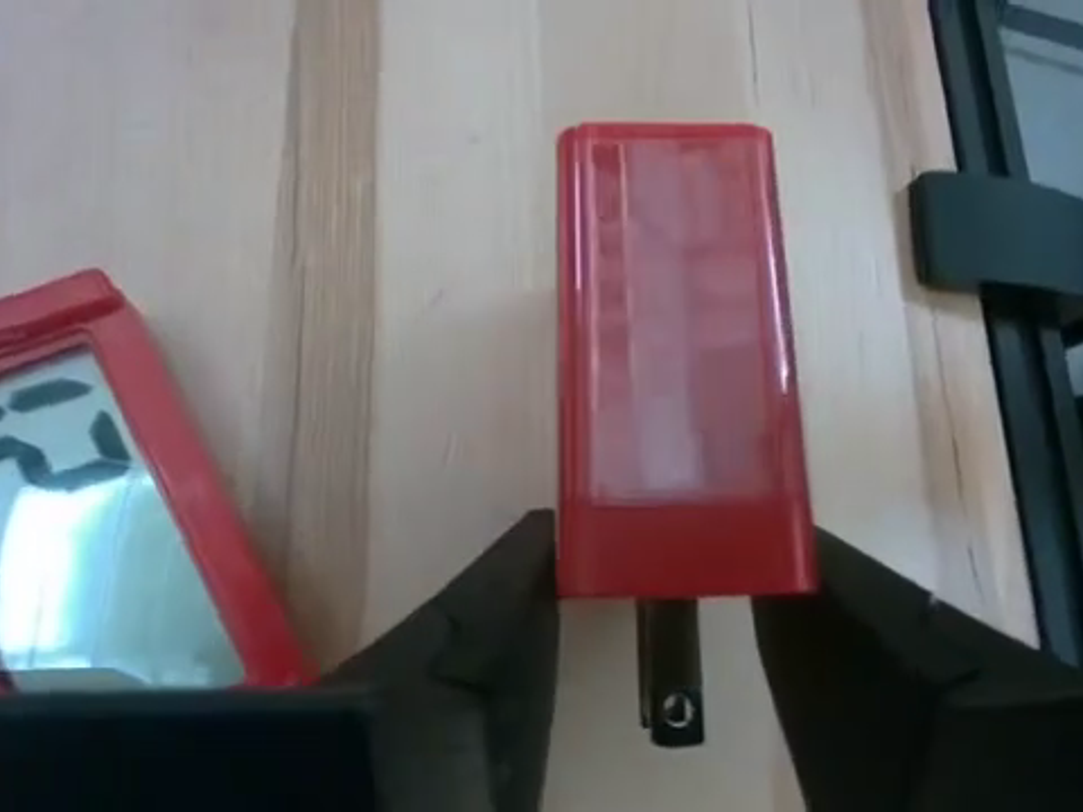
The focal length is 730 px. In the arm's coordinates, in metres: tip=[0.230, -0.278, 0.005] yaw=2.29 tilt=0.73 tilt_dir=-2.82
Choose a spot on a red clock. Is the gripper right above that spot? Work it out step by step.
Red clock: pixel (64, 497)
Where the gripper would land: (664, 541)
Offset right in the image ≈ -0.080 m
Offset up in the image ≈ 0.003 m
Image right, in the arm's axes = (cos(yaw), sin(yaw)) = (cos(2.29), sin(2.29)) = (-0.659, 0.752)
Image up, in the arm's axes = (-sin(yaw), cos(yaw)) = (-0.752, -0.659)
Move = offset right · image right + offset up · image up = -0.080 · (-0.659, 0.752) + 0.003 · (-0.752, -0.659) = (0.050, -0.062) m
Goal = tip + move = (0.230, -0.278) + (0.050, -0.062) = (0.280, -0.340) m
Length of the move = √(0.050² + (-0.062)²) = 0.080 m
Lined up (within 0.02 m)? 0.080 ≥ 0.02, so no
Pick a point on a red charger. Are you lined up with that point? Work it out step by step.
Red charger: pixel (675, 359)
Where the gripper would land: (664, 541)
Offset right in the image ≈ -0.013 m
Offset up in the image ≈ 0.015 m
Image right, in the arm's axes = (cos(yaw), sin(yaw)) = (cos(2.29), sin(2.29)) = (-0.659, 0.752)
Image up, in the arm's axes = (-sin(yaw), cos(yaw)) = (-0.752, -0.659)
Move = offset right · image right + offset up · image up = -0.013 · (-0.659, 0.752) + 0.015 · (-0.752, -0.659) = (-0.003, -0.020) m
Goal = tip + move = (0.230, -0.278) + (-0.003, -0.020) = (0.227, -0.298) m
Length of the move = √((-0.003)² + (-0.020)²) = 0.02022 m
Lined up (within 0.02 m)? 0.02022 ≥ 0.02, so no
